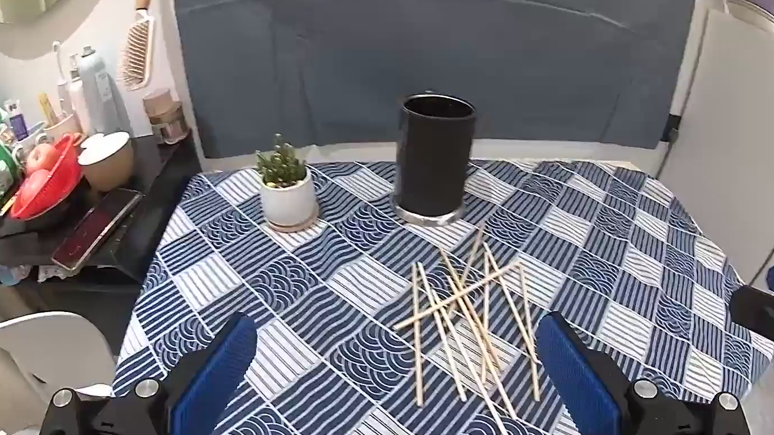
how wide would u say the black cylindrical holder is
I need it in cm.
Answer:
9.6 cm.
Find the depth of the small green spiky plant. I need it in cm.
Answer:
43.7 cm.
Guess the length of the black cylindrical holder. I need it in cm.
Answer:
19.1 cm.
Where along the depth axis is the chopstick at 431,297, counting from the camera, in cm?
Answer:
39.5 cm.
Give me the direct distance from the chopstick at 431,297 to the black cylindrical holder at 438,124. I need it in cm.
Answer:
20.8 cm.
